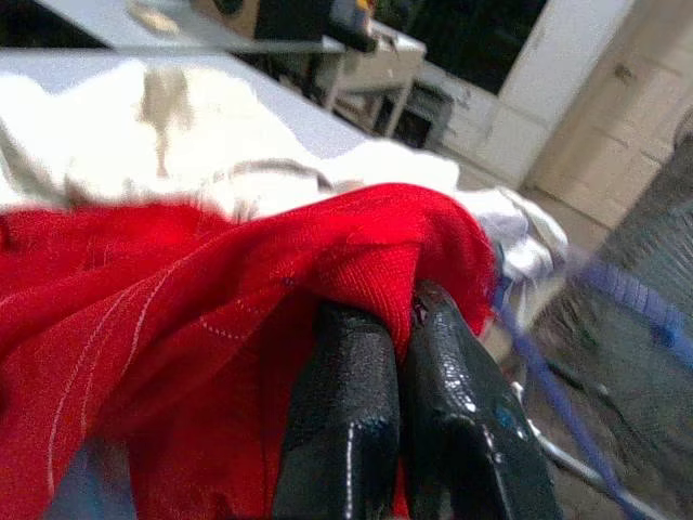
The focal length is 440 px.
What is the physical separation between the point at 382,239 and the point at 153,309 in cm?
4.7

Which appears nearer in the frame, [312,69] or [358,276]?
[358,276]

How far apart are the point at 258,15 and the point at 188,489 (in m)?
0.991

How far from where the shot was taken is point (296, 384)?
0.212 feet

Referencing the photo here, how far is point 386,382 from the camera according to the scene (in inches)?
2.46

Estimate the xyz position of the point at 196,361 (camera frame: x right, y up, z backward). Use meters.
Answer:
(-0.030, -0.020, -0.086)

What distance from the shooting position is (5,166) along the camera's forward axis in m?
0.310

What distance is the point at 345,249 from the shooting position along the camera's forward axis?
75 millimetres

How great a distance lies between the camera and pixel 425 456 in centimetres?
6.1

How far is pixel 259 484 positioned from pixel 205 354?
0.037 meters

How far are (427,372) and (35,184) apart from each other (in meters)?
0.330

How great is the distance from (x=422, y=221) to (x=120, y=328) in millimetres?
63

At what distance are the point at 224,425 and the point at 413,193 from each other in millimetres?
67

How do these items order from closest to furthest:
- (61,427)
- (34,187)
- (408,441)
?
(408,441) → (61,427) → (34,187)

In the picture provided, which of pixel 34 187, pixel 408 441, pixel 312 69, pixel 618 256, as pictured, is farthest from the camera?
pixel 312 69

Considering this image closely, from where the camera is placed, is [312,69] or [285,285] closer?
[285,285]

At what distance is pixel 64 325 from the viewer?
9.6cm

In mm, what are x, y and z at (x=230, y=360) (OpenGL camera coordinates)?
(-25, -21, -92)

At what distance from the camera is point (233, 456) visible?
0.101m

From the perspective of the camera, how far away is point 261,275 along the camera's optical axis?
0.268ft

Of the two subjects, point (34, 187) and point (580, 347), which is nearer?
point (34, 187)

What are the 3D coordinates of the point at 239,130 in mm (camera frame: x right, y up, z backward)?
(-103, 121, -408)

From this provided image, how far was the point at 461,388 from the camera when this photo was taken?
61 millimetres
